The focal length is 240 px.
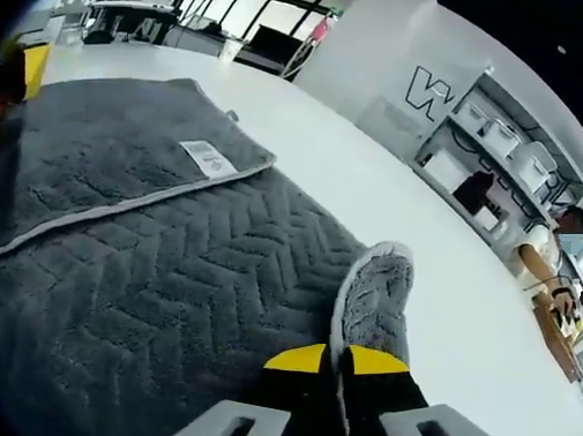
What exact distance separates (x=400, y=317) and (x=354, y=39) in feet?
9.555

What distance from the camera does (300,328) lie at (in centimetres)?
12.3

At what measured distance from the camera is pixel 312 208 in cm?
22.8

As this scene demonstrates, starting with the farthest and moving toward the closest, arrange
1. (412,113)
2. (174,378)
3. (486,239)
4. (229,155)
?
(412,113) > (486,239) > (229,155) > (174,378)

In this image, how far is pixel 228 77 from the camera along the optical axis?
20.89 inches

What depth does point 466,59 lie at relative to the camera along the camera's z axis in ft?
5.536

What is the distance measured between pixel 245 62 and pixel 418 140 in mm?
1893

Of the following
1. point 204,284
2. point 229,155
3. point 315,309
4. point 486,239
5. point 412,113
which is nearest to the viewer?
point 204,284

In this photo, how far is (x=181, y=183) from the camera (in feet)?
0.510

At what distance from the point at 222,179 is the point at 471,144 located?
2692 millimetres

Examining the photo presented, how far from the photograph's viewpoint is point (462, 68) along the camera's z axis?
1758 millimetres

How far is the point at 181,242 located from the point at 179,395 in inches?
3.20

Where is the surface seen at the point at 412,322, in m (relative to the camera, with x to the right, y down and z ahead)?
(0.102, 0.090, 0.176)

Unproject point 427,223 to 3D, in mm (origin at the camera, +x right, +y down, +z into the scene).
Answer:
(269, 7, 431)

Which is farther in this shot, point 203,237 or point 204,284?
point 203,237

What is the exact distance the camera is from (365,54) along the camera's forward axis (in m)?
2.137

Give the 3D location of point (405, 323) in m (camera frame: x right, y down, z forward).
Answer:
(0.085, 0.081, 0.158)

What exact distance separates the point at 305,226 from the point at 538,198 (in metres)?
2.929

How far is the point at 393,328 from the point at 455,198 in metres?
2.288

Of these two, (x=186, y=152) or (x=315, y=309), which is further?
(x=186, y=152)

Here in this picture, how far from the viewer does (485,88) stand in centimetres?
151.8

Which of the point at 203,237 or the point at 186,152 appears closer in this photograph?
the point at 203,237

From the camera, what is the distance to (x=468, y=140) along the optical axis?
1950mm
